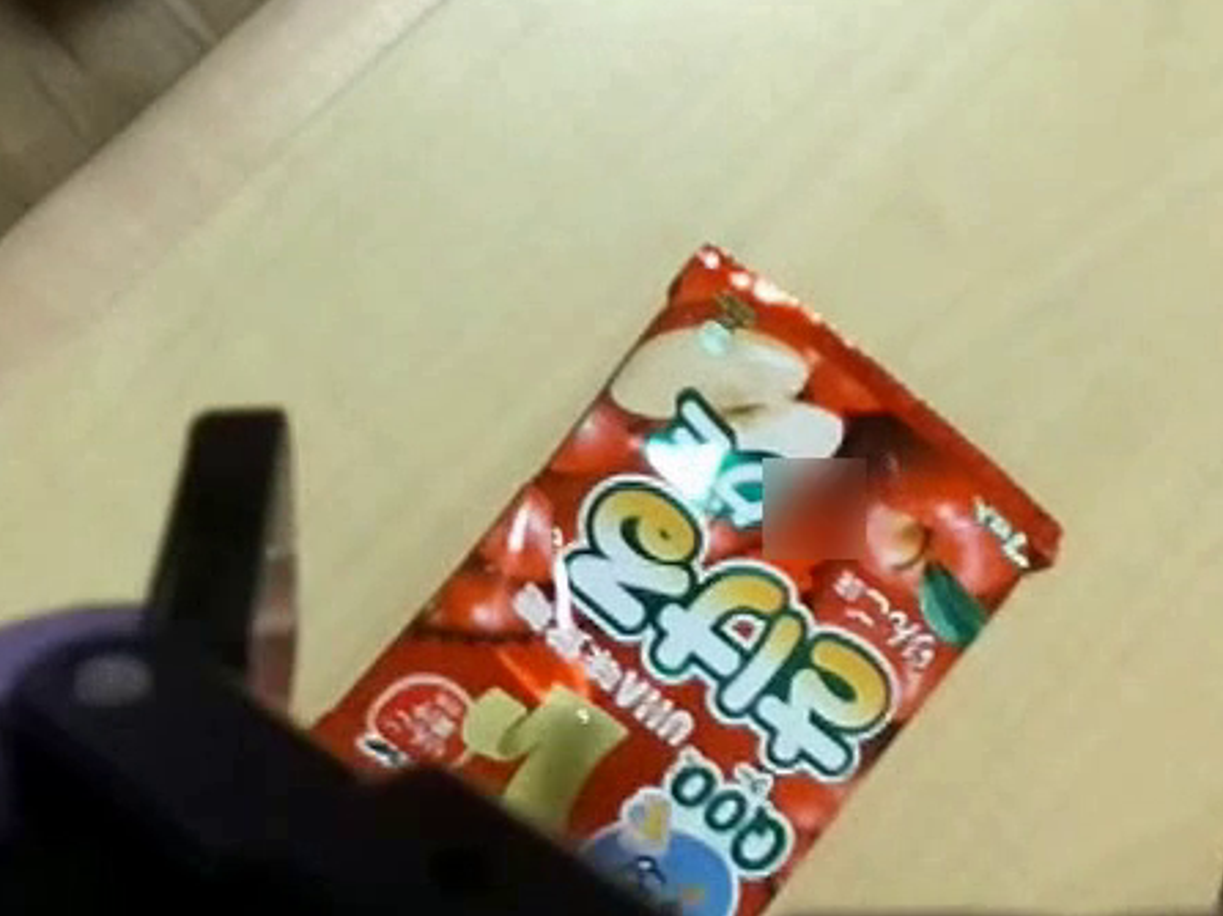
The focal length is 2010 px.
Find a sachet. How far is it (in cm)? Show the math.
Location: (752, 582)
Edge pixels: (518, 486), (874, 770)
Size in the image = √((874 − 518)² + (770 − 486)²) = 455 px
Real size ≈ 9.5 cm
Depth = focal length × real size / size in the image = 2010 × 9.5 / 455 = 42.0 cm
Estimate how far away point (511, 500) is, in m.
0.425
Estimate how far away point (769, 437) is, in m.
0.412
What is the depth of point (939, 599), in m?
0.416
